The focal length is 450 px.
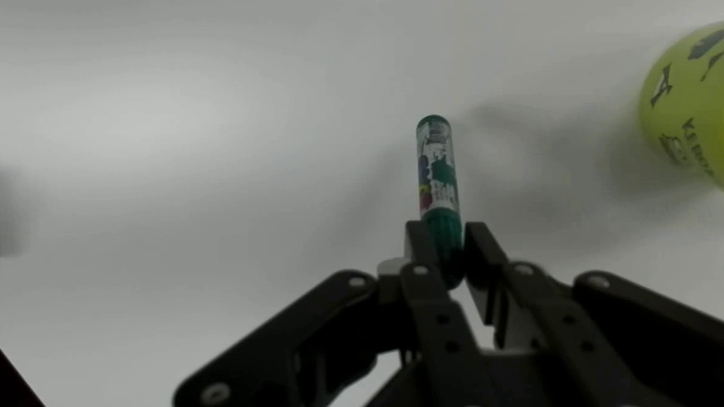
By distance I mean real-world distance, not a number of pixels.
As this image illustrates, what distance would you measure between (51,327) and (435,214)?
0.412 metres

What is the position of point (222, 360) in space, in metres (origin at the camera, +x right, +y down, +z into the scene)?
(-0.029, 0.032, 0.093)

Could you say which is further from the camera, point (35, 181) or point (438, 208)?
point (35, 181)

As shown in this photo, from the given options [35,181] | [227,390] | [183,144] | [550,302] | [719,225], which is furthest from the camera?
[35,181]

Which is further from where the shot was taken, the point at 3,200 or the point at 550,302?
the point at 3,200

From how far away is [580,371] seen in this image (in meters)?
0.080

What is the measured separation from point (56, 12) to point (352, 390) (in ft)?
1.187

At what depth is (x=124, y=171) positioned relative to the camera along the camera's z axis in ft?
1.159

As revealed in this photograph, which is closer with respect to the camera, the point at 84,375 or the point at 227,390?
the point at 227,390

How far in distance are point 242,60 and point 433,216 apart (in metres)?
0.198

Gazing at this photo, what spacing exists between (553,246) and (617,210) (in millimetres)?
44

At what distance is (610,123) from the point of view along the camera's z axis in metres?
0.266

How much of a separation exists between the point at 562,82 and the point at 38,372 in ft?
1.708

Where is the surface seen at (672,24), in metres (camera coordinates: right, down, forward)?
(0.171, -0.099, 0.245)

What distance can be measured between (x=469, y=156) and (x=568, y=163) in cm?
6.0

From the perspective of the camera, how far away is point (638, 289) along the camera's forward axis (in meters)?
0.117

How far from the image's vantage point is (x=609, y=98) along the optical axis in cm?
26.2

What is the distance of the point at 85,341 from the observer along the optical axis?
1.357 ft

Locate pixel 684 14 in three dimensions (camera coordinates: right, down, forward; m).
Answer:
(0.176, -0.104, 0.242)

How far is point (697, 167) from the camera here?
20.6cm

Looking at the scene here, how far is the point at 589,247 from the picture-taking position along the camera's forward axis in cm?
28.9

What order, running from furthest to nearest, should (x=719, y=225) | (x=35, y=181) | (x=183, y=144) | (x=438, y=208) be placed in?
(x=35, y=181)
(x=183, y=144)
(x=719, y=225)
(x=438, y=208)

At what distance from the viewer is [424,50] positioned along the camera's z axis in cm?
27.8
